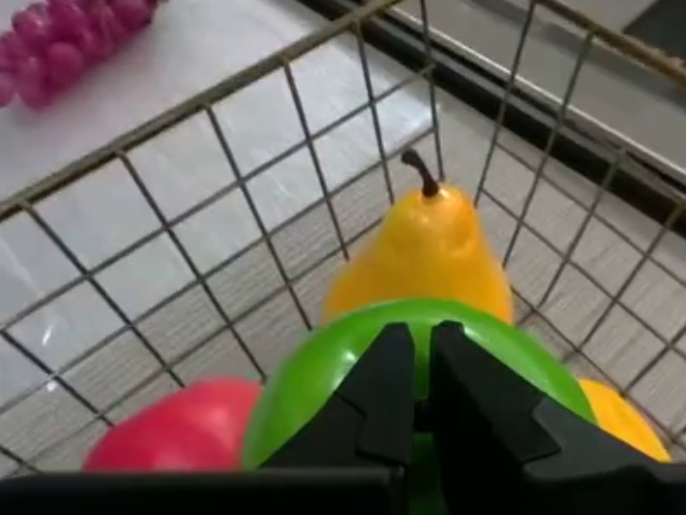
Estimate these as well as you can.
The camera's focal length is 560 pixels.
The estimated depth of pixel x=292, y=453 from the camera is 6.1 centimetres.
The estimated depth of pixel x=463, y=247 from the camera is 18.5 centimetres.
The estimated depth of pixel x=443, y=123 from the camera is 32.5 centimetres.
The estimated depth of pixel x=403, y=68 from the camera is 35.6 centimetres.
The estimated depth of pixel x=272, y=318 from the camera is 26.9 centimetres.
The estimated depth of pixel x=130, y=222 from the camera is 31.3 centimetres.
